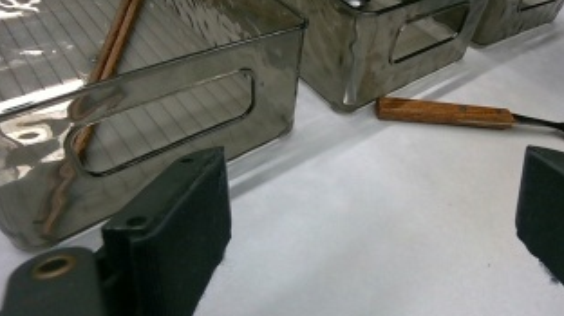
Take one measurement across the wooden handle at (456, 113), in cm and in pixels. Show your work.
True size ≈ 10.1 cm
Opposite edges: (376, 107), (514, 119)
Apparent size = √((514 - 376)² + (119 - 107)²) = 139 px
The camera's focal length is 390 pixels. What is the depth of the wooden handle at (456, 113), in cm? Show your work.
Depth = focal length · true size / apparent size = 390 · 10.1 / 139 = 28.3 cm
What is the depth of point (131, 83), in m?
0.15
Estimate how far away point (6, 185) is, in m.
0.14
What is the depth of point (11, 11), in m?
0.29
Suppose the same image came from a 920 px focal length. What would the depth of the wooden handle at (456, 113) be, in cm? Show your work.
Depth = focal length · true size / apparent size = 920 · 10.1 / 139 = 66.8 cm
